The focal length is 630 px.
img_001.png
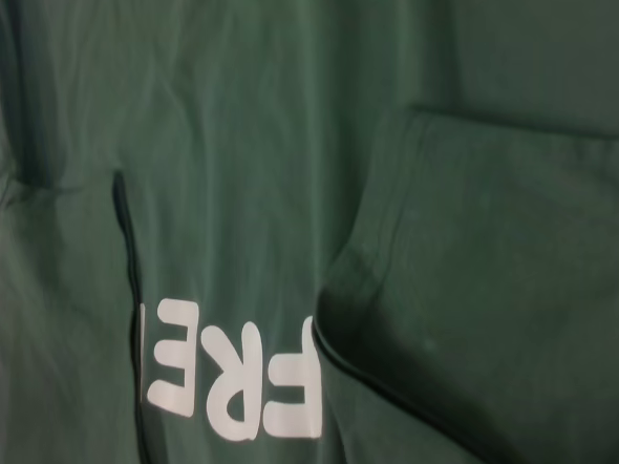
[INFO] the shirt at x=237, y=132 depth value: 11.4 inches
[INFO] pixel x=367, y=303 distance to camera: 9.1 inches
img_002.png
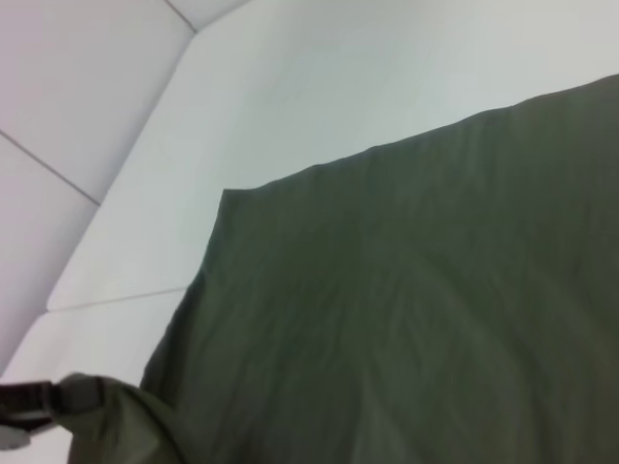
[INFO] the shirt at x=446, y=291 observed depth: 17.0 inches
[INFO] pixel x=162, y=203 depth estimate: 33.6 inches
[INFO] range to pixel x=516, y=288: 15.6 inches
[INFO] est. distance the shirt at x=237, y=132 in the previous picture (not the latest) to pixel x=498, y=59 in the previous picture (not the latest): 5.0 inches
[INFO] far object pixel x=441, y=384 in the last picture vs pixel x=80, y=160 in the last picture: pixel x=80, y=160 in the last picture
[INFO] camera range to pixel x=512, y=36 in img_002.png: 22.1 inches
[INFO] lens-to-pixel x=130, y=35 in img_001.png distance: 13.9 inches
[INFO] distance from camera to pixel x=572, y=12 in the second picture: 20.8 inches
